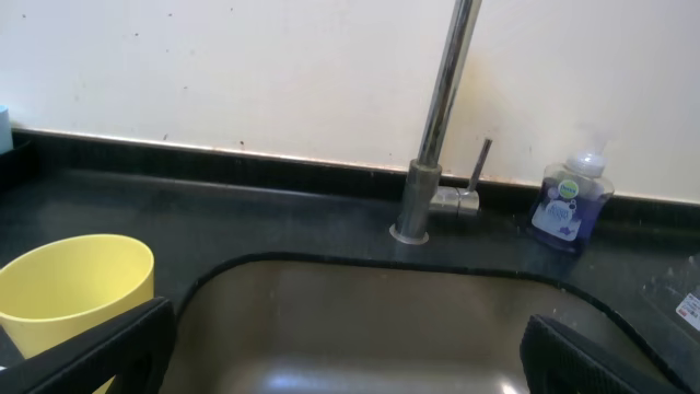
Prompt: Tell me the distance from the viewpoint to the point at (x=311, y=251). Roughly is fine. Answer in a sentence.
Response: The camera's distance to the point at (x=311, y=251) comes out to 380 millimeters.

Prompt: Is the point at (x=152, y=33) in excess of 200 millimeters from the lens? True or false?
Response: true

Prompt: Camera distance of the point at (x=116, y=53)? Roughly is fine. Answer in a sentence.
Response: From the viewpoint of this photo, the point at (x=116, y=53) is 422 millimeters away.

Prompt: camera to the point at (x=307, y=114) distance pls
Roughly is fine. Answer in a sentence.
Response: The point at (x=307, y=114) appears at a camera distance of 459 millimeters.

Prompt: depth check: the point at (x=626, y=62) beyond the point at (x=433, y=171)? True or false?
Response: true

Prompt: How far does the point at (x=307, y=114) sit from the point at (x=152, y=33)? Roughly is fine. Answer in a sentence.
Response: As the crow flies, the point at (x=152, y=33) to the point at (x=307, y=114) is 200 millimeters.

